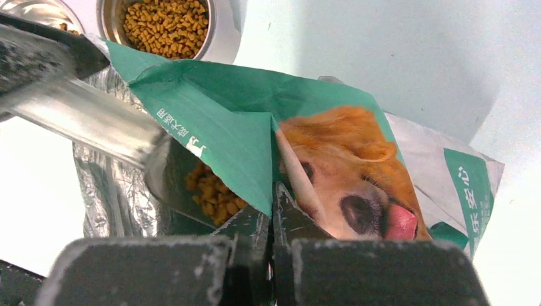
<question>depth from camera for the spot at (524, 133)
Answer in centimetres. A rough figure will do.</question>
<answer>about 35 cm</answer>
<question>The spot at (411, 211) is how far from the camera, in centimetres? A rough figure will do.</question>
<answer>about 17 cm</answer>
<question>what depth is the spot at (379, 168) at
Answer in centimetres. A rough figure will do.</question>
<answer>about 18 cm</answer>
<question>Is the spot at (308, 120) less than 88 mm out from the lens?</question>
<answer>no</answer>
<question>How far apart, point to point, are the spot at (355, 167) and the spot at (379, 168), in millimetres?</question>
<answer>about 16 mm</answer>
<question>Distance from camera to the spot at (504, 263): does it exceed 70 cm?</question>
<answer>no</answer>
